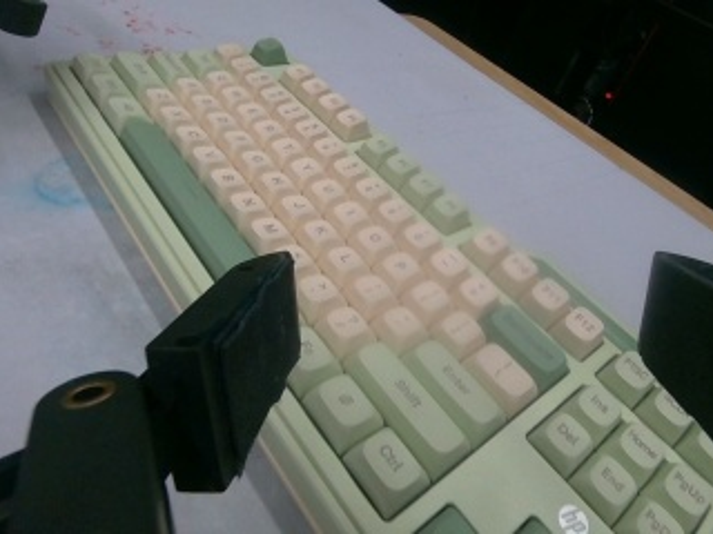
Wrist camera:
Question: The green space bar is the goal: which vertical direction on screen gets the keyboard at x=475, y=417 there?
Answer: Up

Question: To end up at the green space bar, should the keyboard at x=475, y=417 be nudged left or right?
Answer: Left

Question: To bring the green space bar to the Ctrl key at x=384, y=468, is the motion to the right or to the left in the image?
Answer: Right

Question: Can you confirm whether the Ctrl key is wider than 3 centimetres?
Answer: No

